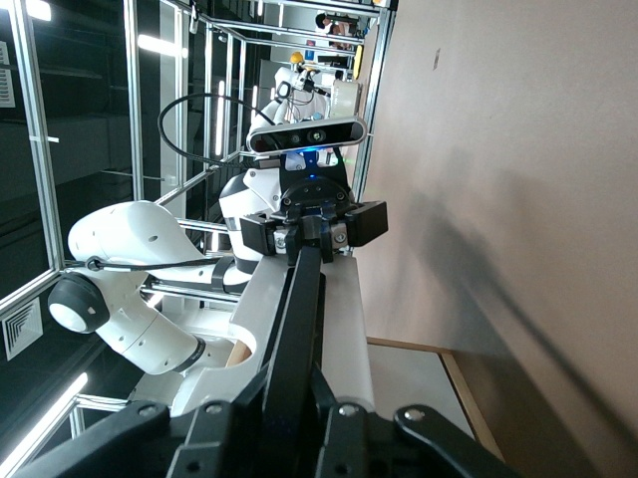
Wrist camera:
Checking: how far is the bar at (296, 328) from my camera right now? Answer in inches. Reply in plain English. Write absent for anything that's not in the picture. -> The depth of the bar at (296, 328) is 6.4 inches.
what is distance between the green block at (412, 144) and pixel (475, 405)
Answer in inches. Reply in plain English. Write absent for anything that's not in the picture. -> absent
